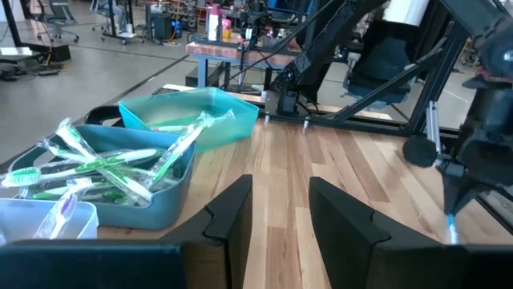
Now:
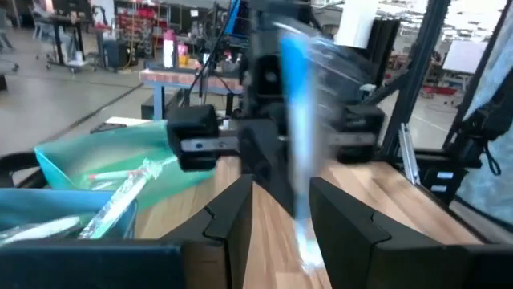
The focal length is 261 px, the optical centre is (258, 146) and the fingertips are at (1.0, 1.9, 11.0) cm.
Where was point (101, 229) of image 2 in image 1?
[171, 159]
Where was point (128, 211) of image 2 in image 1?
[190, 149]
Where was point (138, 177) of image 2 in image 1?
[196, 125]
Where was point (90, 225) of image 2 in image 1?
[163, 156]
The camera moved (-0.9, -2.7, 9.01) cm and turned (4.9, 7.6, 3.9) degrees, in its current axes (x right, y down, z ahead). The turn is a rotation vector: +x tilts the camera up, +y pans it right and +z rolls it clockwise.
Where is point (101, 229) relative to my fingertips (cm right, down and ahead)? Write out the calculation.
Match in image 1: (171, 159)
Lens distortion: small
With the camera's turn undone = (171, 159) rotated by (-4.9, -7.6, -3.9) degrees = (131, 190)
Shift in y = 190 - 229 = -39 px
Pixels from centre = 190 - 146 = 44 px
Depth = (focal length * move down - pixels from centre * move ahead) / shift = (261 * (-2.7) - 44 * 9.01) / (-39) = (-704.7 - 396.44) / (-39) = -1101.14 / (-39) = 28.2 cm
Right of the camera ~ -17.2 cm
Down from the camera ~ 9.1 cm
Offset = (right, down, depth) - fingertips = (-17.2, 9.1, 28.2) - (1.0, 1.9, 11.0) = (-18.2, 7.2, 17.2) cm
Between the fingers? no
